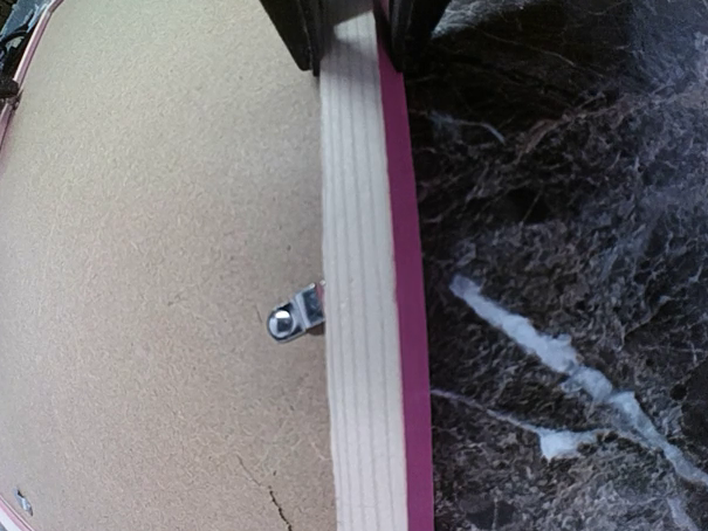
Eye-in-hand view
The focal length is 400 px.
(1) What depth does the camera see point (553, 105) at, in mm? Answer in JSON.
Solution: {"value_mm": 79}
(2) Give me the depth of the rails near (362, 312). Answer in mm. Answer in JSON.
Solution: {"value_mm": 71}
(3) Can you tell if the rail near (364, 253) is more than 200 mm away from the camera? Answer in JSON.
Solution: {"value": false}
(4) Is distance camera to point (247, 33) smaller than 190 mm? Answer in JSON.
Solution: {"value": true}
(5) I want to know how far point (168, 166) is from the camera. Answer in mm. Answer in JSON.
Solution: {"value_mm": 113}
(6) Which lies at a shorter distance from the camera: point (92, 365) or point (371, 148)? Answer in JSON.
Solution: {"value": "point (371, 148)"}
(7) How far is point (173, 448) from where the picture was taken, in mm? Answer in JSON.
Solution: {"value_mm": 94}
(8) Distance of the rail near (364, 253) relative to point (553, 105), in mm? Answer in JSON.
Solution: {"value_mm": 56}
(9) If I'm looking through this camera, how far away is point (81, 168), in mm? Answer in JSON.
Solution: {"value_mm": 142}
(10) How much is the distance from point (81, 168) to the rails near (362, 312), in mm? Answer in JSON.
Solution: {"value_mm": 147}
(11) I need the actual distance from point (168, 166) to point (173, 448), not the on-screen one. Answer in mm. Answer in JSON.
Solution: {"value_mm": 83}
